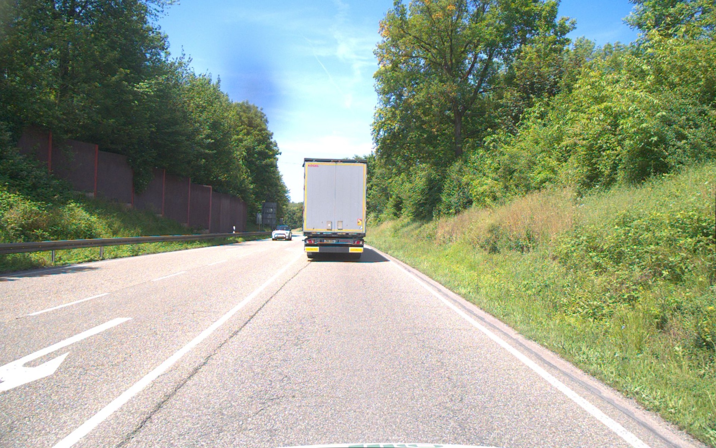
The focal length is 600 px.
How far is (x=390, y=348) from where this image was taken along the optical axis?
751 centimetres

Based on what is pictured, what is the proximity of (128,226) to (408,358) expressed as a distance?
99.0 ft

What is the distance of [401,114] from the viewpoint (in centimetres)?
4934

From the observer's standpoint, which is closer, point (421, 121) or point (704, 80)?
point (704, 80)

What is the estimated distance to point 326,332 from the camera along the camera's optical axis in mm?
8590

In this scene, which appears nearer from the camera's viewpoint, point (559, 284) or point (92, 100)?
point (559, 284)

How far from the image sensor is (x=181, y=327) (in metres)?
8.76

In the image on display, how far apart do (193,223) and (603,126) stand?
37.7 metres

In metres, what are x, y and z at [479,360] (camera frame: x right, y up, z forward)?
(1.31, -1.52, 6.87)

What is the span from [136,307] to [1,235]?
12.8 meters

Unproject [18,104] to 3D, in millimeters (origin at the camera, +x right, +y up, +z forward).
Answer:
(-16875, 5389, 29463)

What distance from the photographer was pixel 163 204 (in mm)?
43886

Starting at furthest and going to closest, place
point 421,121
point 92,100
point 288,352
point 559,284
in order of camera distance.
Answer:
point 421,121
point 92,100
point 559,284
point 288,352

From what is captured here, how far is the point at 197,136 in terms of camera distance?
4722cm

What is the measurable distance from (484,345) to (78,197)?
2901 cm

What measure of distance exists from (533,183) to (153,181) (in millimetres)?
28675

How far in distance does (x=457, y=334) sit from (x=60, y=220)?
2148 centimetres

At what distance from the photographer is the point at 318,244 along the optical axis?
23.9 metres

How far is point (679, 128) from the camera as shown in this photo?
13692 millimetres

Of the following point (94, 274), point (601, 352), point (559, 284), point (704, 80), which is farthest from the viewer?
point (94, 274)

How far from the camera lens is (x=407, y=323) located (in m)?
9.41

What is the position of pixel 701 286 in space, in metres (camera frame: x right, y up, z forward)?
(4.43, -0.82, 7.91)

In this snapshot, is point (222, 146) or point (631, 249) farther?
point (222, 146)
